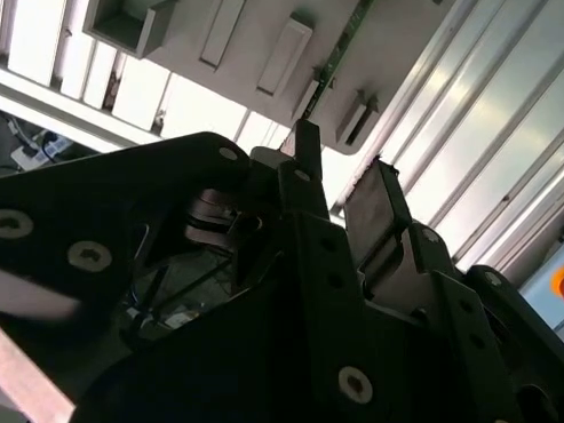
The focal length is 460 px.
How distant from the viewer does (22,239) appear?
7.0 cm

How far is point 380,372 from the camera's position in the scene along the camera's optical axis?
2.77 inches

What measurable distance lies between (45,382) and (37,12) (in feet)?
1.080

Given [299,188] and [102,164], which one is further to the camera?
[299,188]

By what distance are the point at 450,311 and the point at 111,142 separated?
33.5 centimetres

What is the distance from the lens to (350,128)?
0.309 m

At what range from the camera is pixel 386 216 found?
134 millimetres

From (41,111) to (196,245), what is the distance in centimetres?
31.3

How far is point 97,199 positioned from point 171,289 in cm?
151.5

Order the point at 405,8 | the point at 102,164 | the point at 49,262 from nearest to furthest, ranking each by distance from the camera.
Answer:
the point at 49,262 < the point at 102,164 < the point at 405,8

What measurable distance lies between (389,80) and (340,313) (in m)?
0.265

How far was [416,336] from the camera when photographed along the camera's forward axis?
9.0cm

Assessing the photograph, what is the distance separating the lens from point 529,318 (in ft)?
0.359

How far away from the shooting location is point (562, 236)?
0.351 metres

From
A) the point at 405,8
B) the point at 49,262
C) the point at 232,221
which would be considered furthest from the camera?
the point at 405,8

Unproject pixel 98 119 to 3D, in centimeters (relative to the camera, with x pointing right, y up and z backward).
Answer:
(-14.3, 7.2, -35.8)

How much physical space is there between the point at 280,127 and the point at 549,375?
0.906 feet

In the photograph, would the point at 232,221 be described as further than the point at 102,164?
Yes

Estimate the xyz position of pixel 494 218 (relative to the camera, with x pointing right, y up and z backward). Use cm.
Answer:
(18.2, -0.6, -37.8)

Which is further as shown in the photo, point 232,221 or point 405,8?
point 405,8

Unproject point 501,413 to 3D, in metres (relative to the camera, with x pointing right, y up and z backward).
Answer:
(0.035, -0.033, -0.072)

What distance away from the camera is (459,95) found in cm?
31.8

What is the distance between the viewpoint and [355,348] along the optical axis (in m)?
0.072
